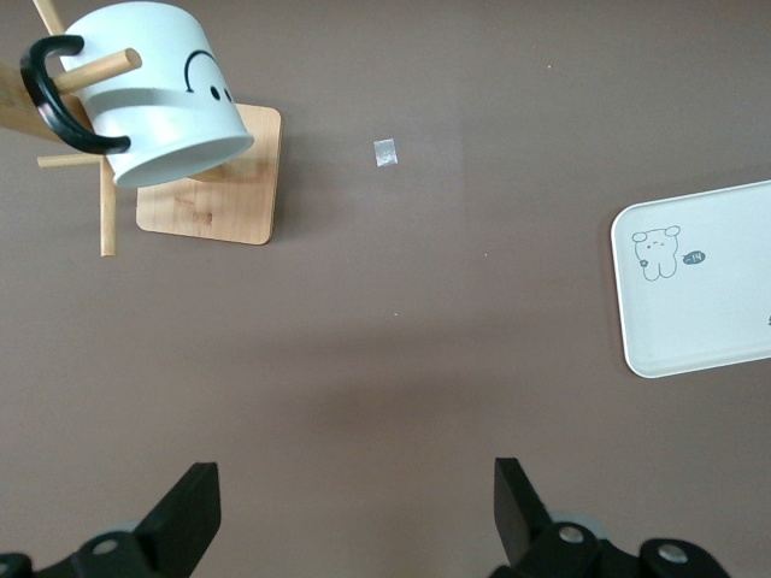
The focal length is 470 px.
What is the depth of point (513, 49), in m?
0.540
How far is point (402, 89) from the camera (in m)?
0.544
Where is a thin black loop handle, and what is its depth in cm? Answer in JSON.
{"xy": [41, 89], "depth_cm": 22.3}
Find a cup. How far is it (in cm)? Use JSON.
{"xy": [166, 123], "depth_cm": 26.6}
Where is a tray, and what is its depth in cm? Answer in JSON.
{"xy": [692, 255], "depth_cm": 57.1}
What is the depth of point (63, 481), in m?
0.601
